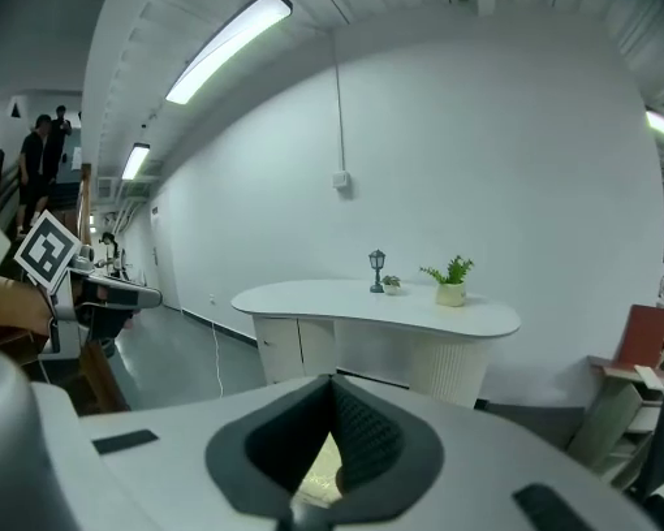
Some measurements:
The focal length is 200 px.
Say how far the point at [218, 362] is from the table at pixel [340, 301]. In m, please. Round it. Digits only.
1.6

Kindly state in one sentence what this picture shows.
The picture shows a wide-angle view from a gripper facing a white curved table with plants and a small lantern ornament against a white wall.

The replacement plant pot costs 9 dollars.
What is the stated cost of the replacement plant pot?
The replacement plant pot costs 9 dollars.

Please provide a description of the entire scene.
The view is of an indoor room with white walls, in which a white table with a curved top holds a small lantern-shaped ornament and potted plants. A dark gripper occupies the lower foreground, while a black-and-white square marker and two people appear towards the left. Furniture is partly visible at the right edge, and elongated ceiling lights illuminate the space.

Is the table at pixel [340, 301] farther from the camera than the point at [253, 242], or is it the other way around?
point at [253, 242]

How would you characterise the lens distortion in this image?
Strong wide-angle distortion

